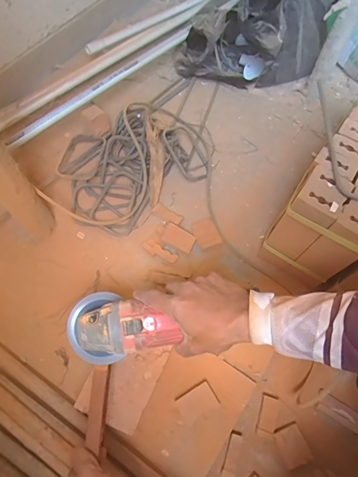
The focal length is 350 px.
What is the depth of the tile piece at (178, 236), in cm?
70.2
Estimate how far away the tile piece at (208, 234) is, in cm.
72.8
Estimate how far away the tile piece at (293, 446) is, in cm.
56.8
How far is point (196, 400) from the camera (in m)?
0.578
